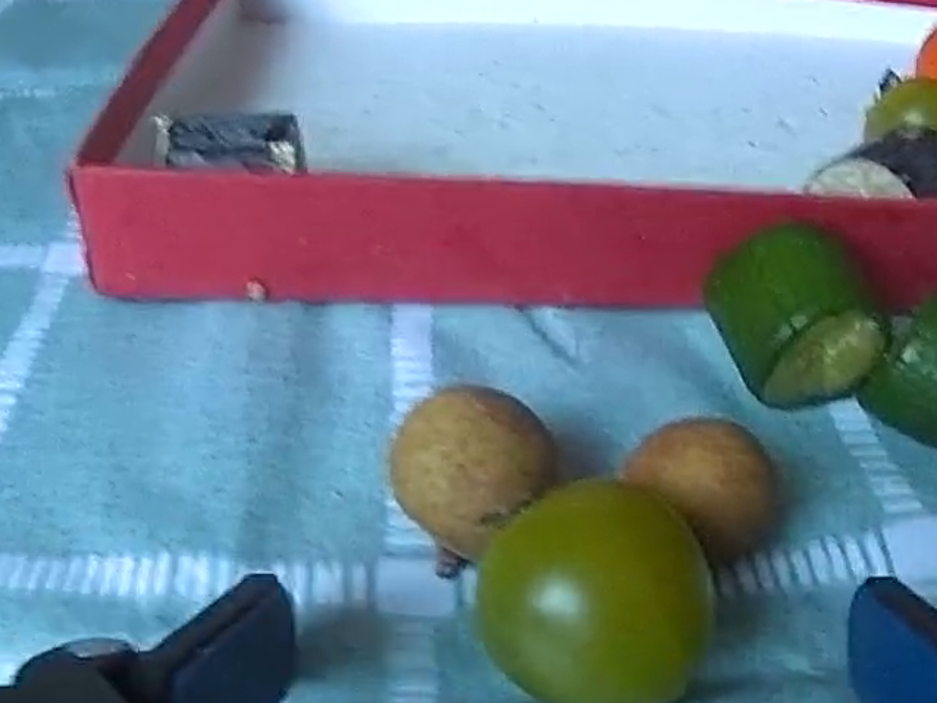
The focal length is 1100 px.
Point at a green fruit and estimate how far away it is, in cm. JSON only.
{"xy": [595, 586], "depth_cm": 14.9}
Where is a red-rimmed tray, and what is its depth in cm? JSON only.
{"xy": [522, 115], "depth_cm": 32.6}
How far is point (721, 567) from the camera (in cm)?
18.4
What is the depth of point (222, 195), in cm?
22.2
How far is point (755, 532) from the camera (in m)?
0.180
